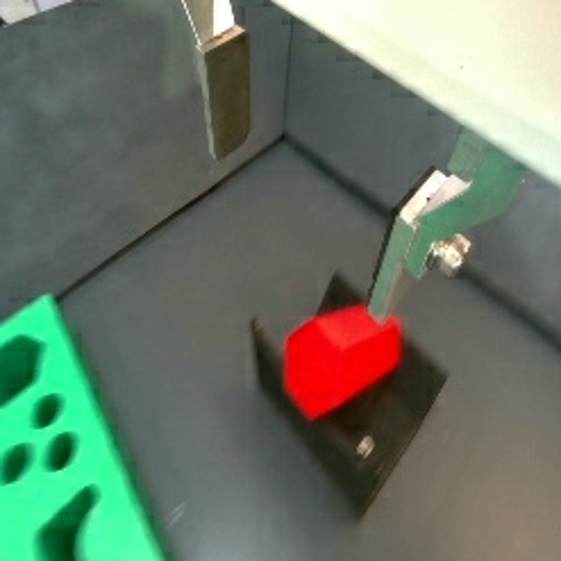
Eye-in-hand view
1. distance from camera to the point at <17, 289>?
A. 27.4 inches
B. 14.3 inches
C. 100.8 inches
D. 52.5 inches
B
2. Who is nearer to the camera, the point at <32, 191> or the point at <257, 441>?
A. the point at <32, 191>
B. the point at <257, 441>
B
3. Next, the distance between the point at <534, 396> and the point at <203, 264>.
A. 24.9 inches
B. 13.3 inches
B
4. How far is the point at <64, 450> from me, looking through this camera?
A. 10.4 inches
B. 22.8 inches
A
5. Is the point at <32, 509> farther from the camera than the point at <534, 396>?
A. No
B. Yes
A
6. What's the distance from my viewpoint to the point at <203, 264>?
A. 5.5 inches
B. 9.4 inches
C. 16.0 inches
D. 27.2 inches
C
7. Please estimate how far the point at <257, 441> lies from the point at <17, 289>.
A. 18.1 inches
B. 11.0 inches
B
